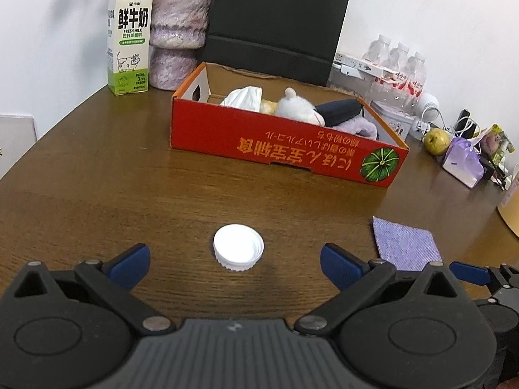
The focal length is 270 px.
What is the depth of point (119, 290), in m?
0.073
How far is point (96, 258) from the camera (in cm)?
19.2
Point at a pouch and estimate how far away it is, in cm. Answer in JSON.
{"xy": [405, 243], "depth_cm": 26.0}
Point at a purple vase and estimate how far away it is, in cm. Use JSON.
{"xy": [179, 30], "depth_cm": 44.3}
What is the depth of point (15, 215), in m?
0.201
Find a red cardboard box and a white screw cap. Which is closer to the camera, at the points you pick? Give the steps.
Red cardboard box: pixel (284, 152), depth ~ 33.3 cm
White screw cap: pixel (239, 247), depth ~ 21.0 cm
Comparison: 21.0 < 33.3
Answer: white screw cap
